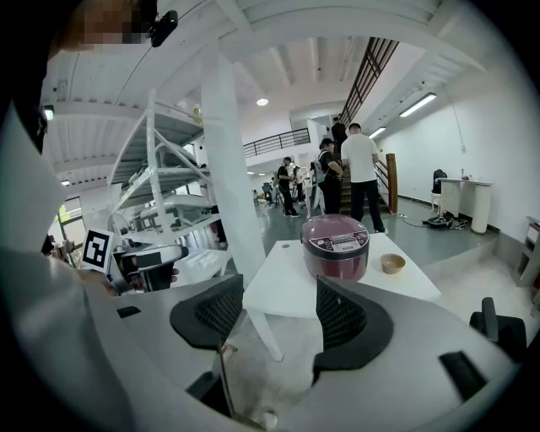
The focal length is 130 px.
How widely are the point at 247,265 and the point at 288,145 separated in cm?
672.6

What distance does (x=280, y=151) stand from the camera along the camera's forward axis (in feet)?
20.579

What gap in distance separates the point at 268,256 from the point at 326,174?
1.685 meters

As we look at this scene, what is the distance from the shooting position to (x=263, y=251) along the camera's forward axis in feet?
4.170

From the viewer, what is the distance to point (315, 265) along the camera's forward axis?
42.9cm

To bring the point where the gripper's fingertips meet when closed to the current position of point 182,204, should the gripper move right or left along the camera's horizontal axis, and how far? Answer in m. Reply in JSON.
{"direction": "left", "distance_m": 0.635}

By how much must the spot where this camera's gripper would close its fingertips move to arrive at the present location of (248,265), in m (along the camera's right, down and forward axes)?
(-0.244, 0.405, 0.980)

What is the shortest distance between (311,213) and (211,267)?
2839 millimetres

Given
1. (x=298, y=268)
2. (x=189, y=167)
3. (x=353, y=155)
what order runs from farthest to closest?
(x=353, y=155), (x=189, y=167), (x=298, y=268)

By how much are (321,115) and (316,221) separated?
25.329ft

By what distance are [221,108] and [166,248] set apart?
1127mm

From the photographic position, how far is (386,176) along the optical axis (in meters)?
2.337

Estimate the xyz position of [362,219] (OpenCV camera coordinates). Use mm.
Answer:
(1725, 106, 2275)

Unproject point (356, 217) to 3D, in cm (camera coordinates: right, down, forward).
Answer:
(121.8, 4.1, 175.4)

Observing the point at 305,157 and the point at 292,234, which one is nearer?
the point at 292,234

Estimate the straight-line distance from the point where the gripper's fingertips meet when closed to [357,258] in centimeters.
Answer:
36.9

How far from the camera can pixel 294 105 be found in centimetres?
550.4

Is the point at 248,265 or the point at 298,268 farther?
the point at 248,265

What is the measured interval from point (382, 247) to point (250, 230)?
0.980m

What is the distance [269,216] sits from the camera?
4.066 meters

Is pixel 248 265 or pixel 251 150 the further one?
pixel 251 150

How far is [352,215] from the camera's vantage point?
1809 mm

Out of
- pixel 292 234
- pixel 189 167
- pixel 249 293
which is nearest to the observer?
pixel 249 293

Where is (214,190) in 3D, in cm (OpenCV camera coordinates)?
(-49.4, -19.5, 95.2)

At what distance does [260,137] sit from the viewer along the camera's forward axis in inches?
249.93

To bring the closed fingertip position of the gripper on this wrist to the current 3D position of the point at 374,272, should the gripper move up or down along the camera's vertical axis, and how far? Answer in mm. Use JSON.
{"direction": "down", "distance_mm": 205}

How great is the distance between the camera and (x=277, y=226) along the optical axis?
9.866 ft
